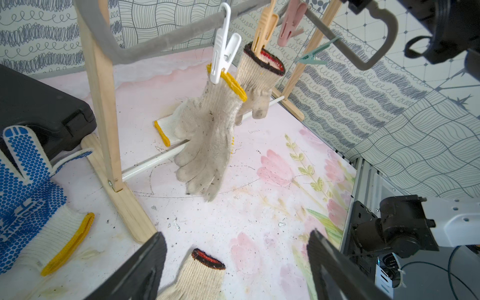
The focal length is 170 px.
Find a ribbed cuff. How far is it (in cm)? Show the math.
Location: (47, 252)
Opposite edges: (43, 227), (72, 253)
Size in pixels = sqrt((72 - 43)^2 + (253 - 227)^2) = 39 px
True size ≈ 5.3 cm
Distance from the camera = focal length * true size / size in pixels = 170 * 5.3 / 39 = 23.1 cm
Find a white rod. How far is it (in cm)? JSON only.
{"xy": [159, 158], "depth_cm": 32.7}
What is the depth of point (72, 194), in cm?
26.8
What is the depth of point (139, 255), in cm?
7.6
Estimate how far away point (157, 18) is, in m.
0.497
